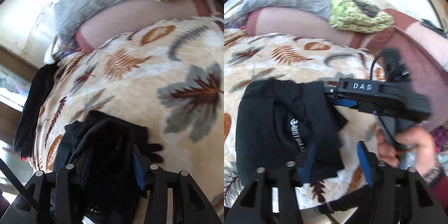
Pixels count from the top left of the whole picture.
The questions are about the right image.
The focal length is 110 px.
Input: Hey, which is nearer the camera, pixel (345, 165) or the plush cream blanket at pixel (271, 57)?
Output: pixel (345, 165)
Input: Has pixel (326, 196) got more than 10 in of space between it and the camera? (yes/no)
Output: no
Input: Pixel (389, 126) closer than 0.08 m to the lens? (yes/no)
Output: no
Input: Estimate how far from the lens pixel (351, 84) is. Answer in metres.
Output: approx. 0.103 m
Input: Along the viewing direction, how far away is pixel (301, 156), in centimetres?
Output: approx. 8.5 cm
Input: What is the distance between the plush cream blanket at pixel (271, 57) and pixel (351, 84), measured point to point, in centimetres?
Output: approx. 33.8 cm
